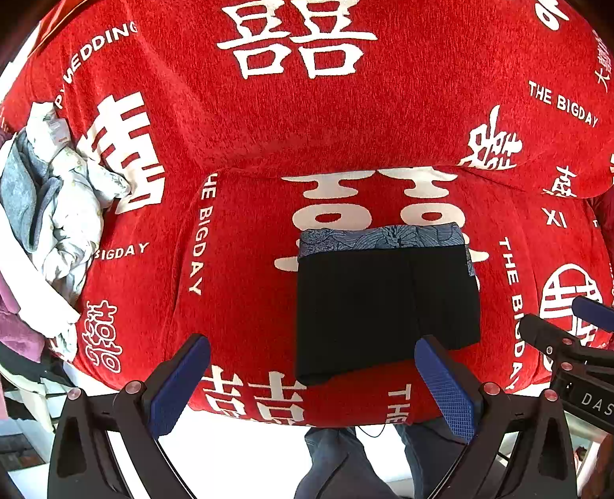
the red sofa cover located at [293, 113] z distance from camera:
14.8 inches
the black pants located at [384, 303] z-depth:
12.5 inches
relative depth the point at [157, 200] wrt the point at [154, 149]:
2.8 inches
lens-to-point at [340, 342] distance:
12.1 inches
the point at [141, 153] depth from viewpoint:
17.6 inches
